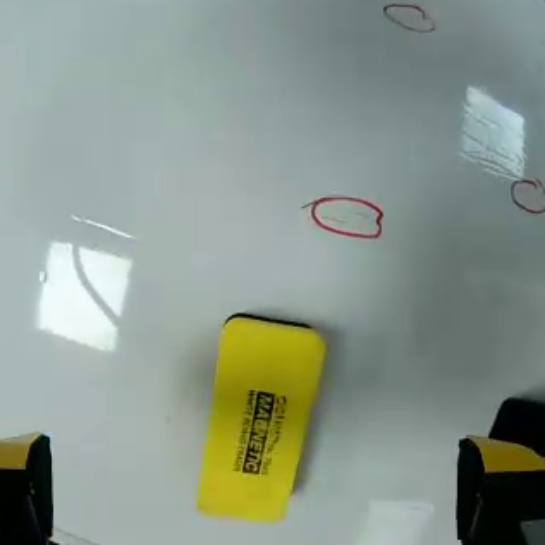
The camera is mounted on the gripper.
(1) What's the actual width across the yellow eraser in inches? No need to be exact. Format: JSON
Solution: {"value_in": 2}
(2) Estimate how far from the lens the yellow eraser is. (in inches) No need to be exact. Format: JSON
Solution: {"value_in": 6}
